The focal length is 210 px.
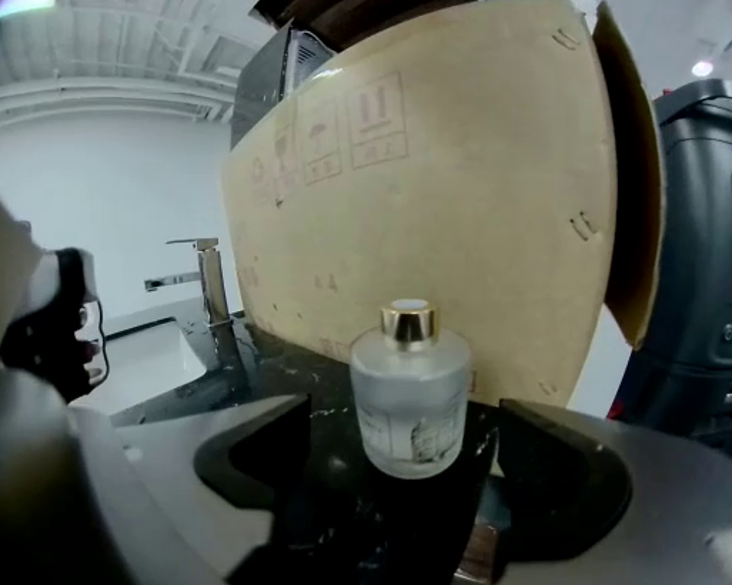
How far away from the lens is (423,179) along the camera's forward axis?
0.136m

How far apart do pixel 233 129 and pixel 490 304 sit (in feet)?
4.303

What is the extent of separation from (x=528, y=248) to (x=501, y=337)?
6.8cm

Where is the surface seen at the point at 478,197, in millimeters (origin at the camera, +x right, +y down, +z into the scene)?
(70, -62, 120)

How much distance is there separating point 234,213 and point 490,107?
368 mm

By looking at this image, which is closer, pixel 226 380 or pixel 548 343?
pixel 548 343

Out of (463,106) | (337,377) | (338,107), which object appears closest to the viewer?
(463,106)

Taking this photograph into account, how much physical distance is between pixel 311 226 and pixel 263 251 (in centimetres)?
11.8

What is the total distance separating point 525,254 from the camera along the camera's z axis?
4.50 inches

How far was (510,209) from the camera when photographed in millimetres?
112

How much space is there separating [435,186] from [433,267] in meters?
0.058

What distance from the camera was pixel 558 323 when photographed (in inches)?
4.39

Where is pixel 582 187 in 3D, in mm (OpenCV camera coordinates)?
(125, -64, 82)

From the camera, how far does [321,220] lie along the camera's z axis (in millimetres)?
204

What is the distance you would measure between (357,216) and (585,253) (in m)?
0.170

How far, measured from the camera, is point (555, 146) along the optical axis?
83mm

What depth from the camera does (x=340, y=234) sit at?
0.642 ft

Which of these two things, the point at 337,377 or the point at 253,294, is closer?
the point at 337,377

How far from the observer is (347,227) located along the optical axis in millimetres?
188

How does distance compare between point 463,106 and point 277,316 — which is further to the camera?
point 277,316

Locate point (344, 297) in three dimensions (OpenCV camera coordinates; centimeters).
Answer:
(-2.2, 0.5, 22.0)

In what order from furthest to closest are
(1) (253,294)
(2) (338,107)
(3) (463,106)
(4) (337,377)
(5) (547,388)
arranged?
(1) (253,294), (4) (337,377), (2) (338,107), (5) (547,388), (3) (463,106)

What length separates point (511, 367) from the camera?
0.139 metres
